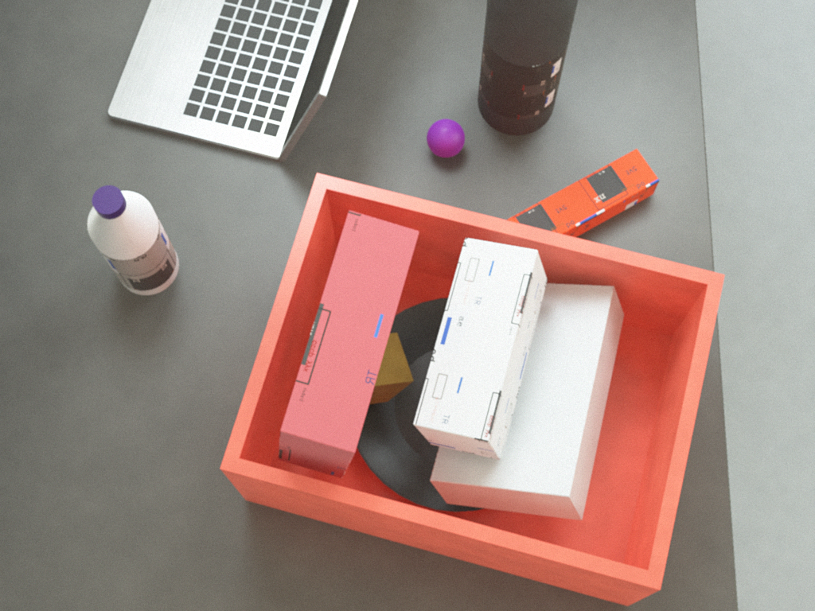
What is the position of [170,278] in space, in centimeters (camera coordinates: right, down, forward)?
(-25.6, -3.0, 130.5)

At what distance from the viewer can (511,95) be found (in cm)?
128.3

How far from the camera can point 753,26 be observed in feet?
7.849

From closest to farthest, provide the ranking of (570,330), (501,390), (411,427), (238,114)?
(501,390)
(570,330)
(411,427)
(238,114)

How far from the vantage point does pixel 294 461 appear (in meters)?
1.135

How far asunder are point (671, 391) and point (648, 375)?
0.087 metres

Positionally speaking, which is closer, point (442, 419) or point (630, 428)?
point (442, 419)

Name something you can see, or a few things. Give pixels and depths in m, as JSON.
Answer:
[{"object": "bottle", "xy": [132, 240], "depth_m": 1.186}]

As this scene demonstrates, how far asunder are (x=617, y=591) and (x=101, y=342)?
596 millimetres

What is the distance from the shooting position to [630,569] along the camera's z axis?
1048mm

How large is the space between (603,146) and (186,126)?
47.1cm

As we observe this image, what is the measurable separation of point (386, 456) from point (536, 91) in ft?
1.359

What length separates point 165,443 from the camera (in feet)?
4.133

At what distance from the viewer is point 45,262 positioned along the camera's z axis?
132.5cm

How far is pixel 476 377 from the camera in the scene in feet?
3.517

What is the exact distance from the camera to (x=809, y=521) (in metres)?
2.082

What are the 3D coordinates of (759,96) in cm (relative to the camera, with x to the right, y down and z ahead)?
(68.3, -40.5, 234.3)

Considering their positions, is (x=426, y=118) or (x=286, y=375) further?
(x=426, y=118)
